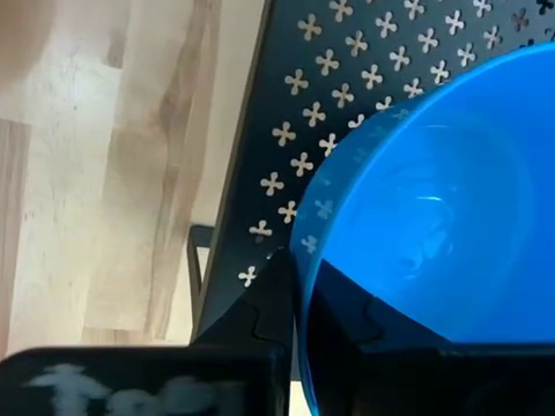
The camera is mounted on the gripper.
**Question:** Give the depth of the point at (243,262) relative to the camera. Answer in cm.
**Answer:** 12.6 cm

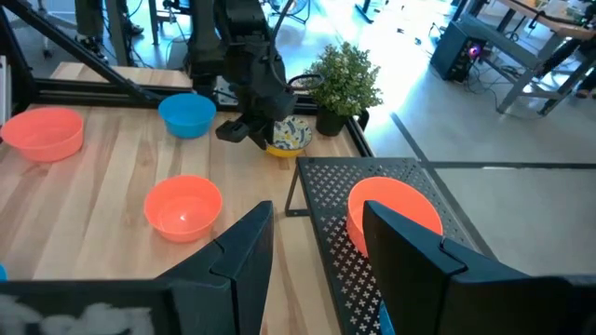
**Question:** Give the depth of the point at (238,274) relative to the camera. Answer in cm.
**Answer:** 6.2 cm

